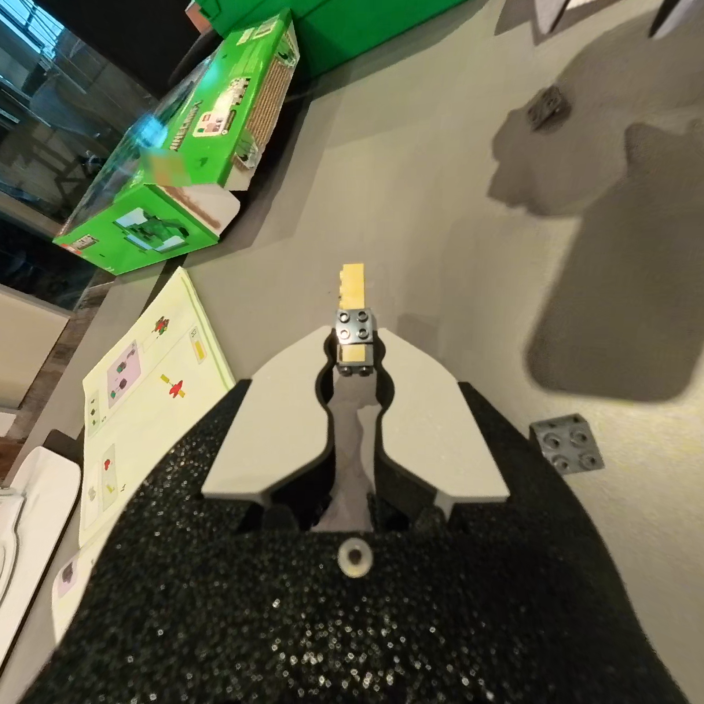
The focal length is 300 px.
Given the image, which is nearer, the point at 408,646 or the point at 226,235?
the point at 408,646

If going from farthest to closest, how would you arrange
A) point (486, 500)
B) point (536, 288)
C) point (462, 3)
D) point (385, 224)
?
point (462, 3) → point (385, 224) → point (536, 288) → point (486, 500)

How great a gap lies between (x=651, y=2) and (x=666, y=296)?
7.10 inches

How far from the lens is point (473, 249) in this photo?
156 mm

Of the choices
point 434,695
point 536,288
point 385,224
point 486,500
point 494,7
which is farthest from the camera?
point 494,7

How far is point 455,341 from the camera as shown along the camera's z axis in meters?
0.14

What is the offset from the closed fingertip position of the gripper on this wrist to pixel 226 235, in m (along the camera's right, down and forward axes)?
(-0.134, -0.114, 0.168)

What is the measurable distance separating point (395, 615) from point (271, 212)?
30.8 centimetres

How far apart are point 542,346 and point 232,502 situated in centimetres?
12.5

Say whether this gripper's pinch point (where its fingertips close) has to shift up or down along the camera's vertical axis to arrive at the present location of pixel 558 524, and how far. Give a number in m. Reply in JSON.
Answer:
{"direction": "down", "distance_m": 0.043}

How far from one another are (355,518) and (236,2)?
47.8 cm

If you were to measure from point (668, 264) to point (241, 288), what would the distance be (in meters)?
0.26

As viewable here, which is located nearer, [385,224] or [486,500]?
[486,500]

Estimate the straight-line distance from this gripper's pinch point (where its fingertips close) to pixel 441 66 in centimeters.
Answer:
24.4

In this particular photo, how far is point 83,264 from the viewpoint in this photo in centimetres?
314.0

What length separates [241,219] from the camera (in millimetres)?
309

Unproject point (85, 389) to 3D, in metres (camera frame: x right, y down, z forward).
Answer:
(-0.300, 0.042, 0.332)

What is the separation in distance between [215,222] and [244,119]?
92 millimetres

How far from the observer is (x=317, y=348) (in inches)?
4.36

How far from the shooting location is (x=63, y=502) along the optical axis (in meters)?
0.26

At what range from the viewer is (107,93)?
2.77 metres

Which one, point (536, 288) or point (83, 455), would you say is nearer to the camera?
point (536, 288)

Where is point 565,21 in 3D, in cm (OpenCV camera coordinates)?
(13.4, -20.7, 18.5)

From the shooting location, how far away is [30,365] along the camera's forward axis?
2728mm

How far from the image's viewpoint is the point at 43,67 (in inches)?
135.26

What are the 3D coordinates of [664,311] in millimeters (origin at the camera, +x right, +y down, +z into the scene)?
(113, -15, 107)

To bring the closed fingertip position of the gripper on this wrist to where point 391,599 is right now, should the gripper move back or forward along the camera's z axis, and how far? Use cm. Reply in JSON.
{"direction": "back", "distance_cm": 9.9}
